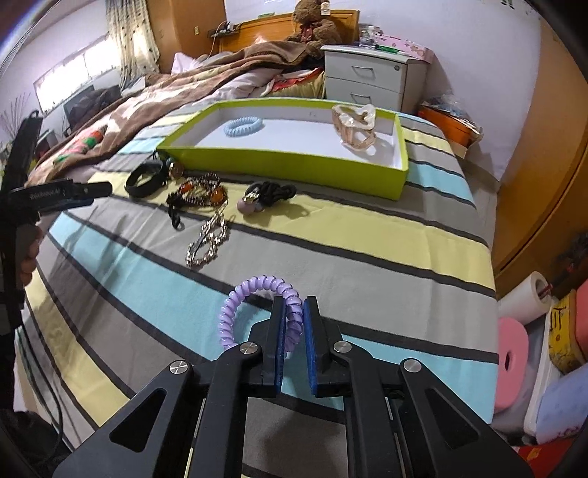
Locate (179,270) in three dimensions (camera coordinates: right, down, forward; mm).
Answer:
(-86, 18, 157)

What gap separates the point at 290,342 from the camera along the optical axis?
0.117 metres

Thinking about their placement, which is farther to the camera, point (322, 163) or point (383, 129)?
point (383, 129)

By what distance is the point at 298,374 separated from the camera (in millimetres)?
111

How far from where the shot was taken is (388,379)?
6.4 cm

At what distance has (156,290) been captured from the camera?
0.147m

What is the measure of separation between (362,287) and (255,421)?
105mm

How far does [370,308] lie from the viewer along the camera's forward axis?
0.131 meters

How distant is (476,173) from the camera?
966 millimetres

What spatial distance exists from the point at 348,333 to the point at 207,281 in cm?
10.0

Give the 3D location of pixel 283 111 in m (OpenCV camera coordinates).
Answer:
(-0.012, -0.197, 0.287)

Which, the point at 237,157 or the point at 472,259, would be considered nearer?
the point at 472,259

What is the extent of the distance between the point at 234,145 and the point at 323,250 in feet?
0.605

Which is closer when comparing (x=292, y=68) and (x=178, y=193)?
(x=178, y=193)

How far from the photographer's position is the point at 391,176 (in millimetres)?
166

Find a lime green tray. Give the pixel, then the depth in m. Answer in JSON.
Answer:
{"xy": [287, 162], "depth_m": 0.188}

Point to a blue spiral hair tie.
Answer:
(243, 126)

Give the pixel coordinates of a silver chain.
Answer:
[208, 239]

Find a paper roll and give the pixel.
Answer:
(529, 298)

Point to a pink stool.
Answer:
(513, 364)

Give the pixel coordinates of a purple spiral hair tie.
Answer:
(235, 305)

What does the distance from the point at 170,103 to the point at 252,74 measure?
34.2 centimetres

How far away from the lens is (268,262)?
6.17 inches
